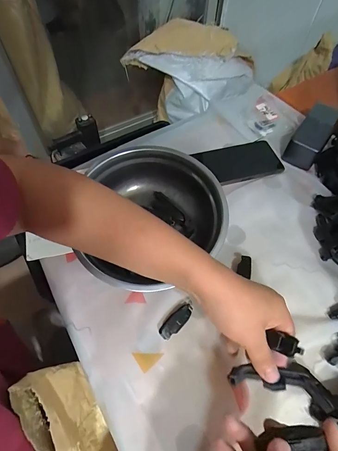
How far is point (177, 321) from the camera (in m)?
0.332
